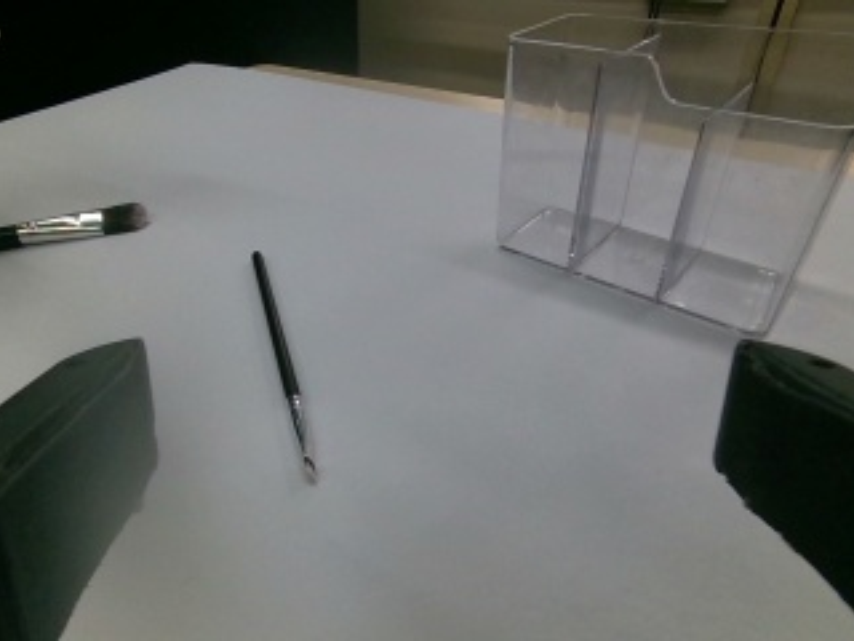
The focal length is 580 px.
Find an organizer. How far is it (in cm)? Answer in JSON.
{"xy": [687, 126], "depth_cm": 20.7}
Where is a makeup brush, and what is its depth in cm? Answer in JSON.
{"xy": [121, 220], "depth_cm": 33.4}
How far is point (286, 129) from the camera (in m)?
0.463
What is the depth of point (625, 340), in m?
0.235
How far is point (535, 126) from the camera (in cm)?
24.9
